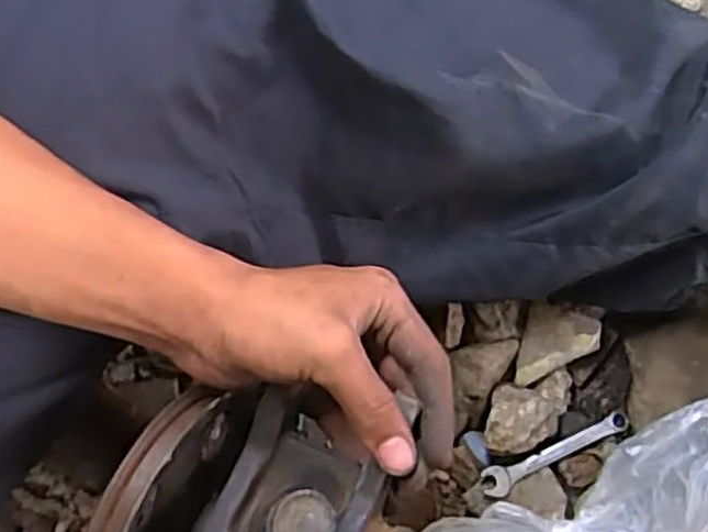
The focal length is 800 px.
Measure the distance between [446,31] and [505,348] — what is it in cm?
19.3

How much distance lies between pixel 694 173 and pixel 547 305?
14.4cm

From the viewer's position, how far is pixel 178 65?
1.296ft

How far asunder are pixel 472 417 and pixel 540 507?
0.07 m

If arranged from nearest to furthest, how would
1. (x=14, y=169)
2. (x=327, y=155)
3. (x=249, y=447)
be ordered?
(x=14, y=169) → (x=249, y=447) → (x=327, y=155)

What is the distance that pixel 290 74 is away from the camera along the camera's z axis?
422 mm

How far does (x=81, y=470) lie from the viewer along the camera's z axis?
0.51 meters

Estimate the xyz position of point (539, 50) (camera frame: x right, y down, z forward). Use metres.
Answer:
(0.097, -0.112, 0.412)

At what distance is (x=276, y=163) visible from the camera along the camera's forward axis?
1.466ft

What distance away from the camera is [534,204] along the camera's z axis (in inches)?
16.93

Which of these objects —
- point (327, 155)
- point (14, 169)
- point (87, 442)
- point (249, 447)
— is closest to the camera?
point (14, 169)

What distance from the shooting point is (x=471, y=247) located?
1.467 ft

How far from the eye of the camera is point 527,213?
1.418 feet

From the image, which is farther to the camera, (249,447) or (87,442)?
(87,442)

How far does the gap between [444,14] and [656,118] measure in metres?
0.12

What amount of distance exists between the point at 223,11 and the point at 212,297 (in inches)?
5.86

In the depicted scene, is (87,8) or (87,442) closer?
(87,8)

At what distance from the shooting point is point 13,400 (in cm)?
37.0

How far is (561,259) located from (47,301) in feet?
0.83

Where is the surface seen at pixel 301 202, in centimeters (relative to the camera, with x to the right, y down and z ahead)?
(-3.0, -3.6, 45.6)

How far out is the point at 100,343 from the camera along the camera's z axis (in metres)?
0.39

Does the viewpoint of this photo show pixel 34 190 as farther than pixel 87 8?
No

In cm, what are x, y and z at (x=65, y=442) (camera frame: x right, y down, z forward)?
(-18.0, 11.0, 51.1)
